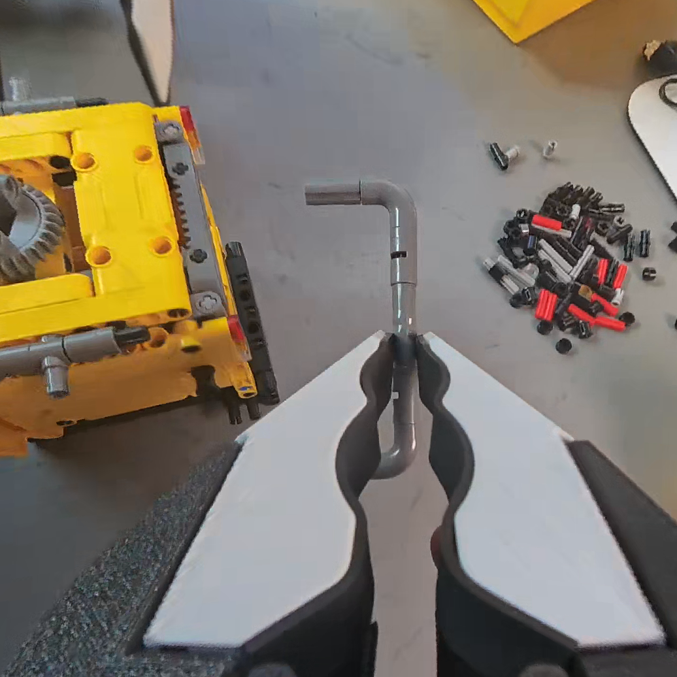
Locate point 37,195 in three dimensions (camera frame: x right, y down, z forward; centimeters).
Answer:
(-8.2, -3.8, 16.8)

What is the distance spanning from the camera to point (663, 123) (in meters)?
0.314

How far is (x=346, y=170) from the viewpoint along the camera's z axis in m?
0.302

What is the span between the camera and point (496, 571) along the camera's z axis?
2.61 inches

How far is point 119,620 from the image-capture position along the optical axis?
0.067 metres

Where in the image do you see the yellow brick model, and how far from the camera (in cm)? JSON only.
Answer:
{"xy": [43, 257], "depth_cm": 16.5}

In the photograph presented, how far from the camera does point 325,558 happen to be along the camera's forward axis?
2.82 inches

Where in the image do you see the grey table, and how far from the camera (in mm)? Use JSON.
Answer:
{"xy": [342, 47], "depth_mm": 337}

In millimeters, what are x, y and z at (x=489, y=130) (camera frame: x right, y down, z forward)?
(93, -121, 315)

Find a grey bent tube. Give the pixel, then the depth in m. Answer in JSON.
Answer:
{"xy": [399, 264], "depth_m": 0.151}

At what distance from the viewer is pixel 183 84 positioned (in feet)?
1.061

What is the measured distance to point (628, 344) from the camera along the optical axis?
0.261 metres

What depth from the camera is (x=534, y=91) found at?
1.073 feet

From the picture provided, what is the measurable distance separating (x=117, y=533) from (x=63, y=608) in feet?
0.572
